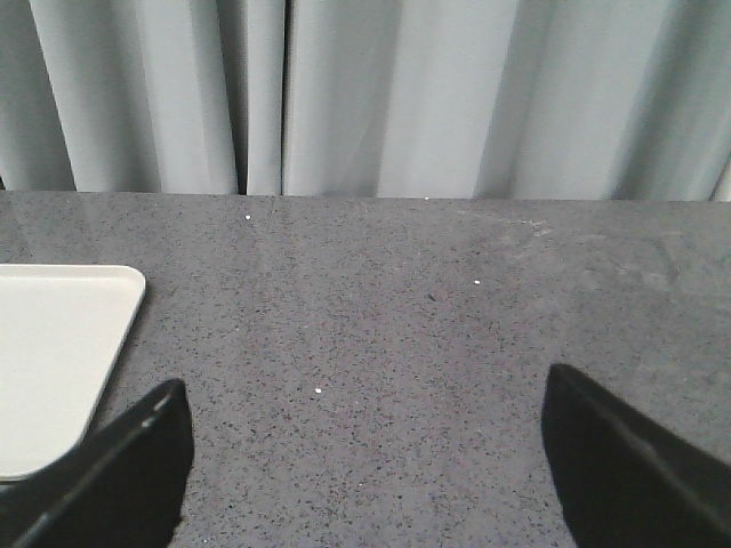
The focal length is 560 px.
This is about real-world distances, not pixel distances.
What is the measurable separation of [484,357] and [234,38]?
41.4cm

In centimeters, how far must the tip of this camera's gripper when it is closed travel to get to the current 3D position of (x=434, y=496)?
28.6

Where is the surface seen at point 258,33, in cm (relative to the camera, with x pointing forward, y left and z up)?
(57.3, 10.5, 23.0)

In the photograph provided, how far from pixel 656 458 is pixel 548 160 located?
2.186ft

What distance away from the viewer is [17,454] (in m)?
0.380

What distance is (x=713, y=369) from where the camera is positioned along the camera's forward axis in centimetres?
47.4

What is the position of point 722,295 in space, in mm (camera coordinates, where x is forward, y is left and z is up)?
(556, -353, -34)

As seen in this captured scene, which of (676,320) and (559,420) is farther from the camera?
(676,320)

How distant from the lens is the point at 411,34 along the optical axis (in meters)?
0.609

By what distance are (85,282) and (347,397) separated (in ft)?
0.912

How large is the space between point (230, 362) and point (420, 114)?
36.7 cm

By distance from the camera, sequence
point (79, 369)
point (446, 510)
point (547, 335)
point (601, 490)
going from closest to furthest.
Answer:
point (601, 490) → point (446, 510) → point (79, 369) → point (547, 335)

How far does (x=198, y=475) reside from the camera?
1.233 ft

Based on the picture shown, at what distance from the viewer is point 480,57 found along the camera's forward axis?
0.604 meters

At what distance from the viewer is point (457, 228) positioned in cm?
63.5

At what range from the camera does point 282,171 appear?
2.221 ft

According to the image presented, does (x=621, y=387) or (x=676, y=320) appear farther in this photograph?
(x=676, y=320)

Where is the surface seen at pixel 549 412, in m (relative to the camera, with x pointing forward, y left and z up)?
(0.111, -0.037, -0.030)

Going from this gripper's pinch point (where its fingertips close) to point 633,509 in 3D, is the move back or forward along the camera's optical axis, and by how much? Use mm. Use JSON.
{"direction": "back", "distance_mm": 34}

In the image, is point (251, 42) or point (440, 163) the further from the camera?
point (440, 163)

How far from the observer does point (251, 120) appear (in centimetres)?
63.3

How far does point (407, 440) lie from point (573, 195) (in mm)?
448

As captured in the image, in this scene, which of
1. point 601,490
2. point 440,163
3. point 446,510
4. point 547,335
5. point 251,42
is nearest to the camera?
point 601,490

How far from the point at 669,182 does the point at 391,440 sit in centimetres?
53.6

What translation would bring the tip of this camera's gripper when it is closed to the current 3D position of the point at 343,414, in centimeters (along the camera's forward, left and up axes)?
(30.3, 1.7, -8.3)

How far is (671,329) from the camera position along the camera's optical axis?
1.681 feet

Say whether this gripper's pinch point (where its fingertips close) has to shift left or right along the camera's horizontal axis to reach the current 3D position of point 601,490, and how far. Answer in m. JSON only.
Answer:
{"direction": "right", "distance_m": 0.036}
